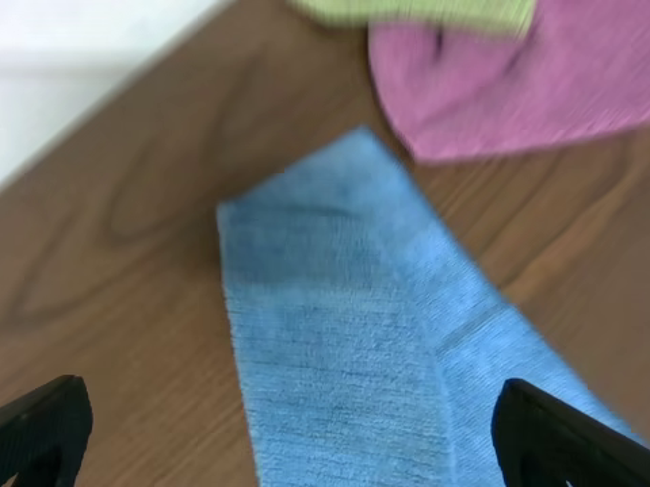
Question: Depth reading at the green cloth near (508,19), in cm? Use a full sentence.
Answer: The camera sees the green cloth at a depth of 30.2 centimeters.

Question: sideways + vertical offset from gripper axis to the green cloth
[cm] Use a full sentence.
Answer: You point straight at the green cloth after moving 15.3 centimeters right and 7.9 centimeters up.

